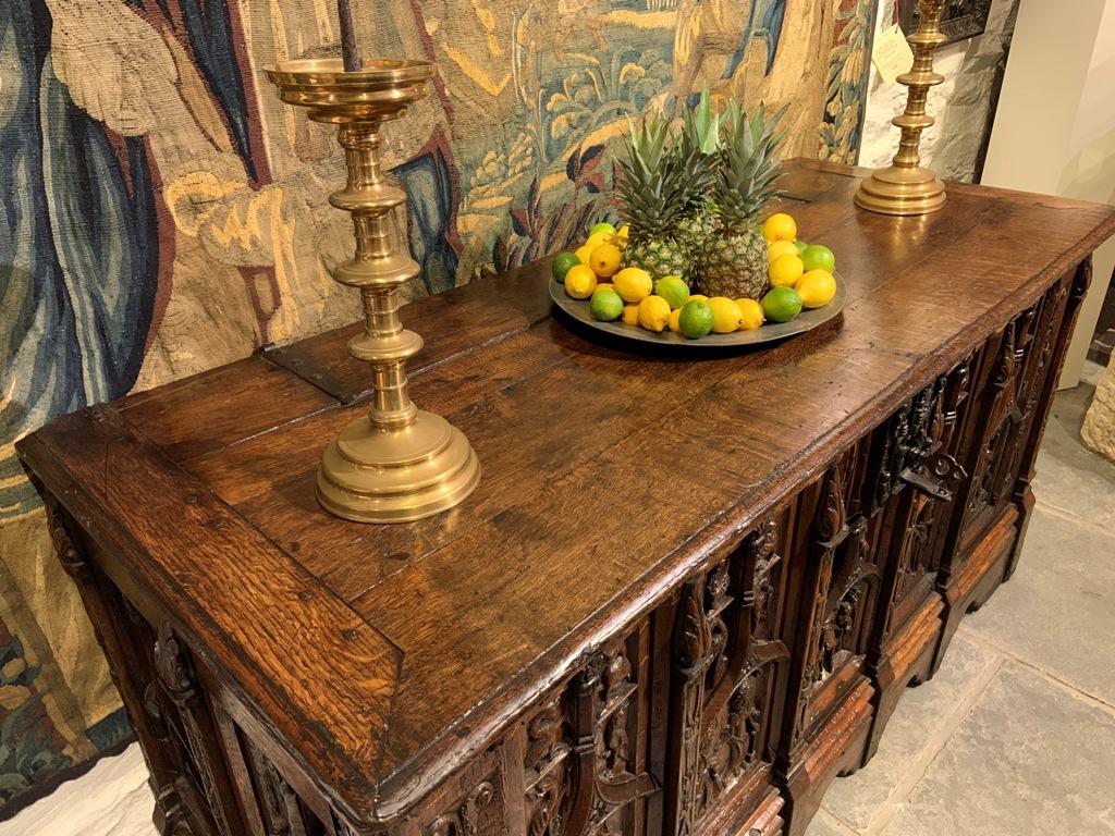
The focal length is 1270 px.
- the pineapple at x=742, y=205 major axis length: 0.9ft
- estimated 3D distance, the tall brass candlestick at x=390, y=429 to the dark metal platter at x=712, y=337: 1.8ft
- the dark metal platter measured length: 1.3ft
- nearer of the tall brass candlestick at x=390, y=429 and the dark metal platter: the tall brass candlestick
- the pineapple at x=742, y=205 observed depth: 6.1ft
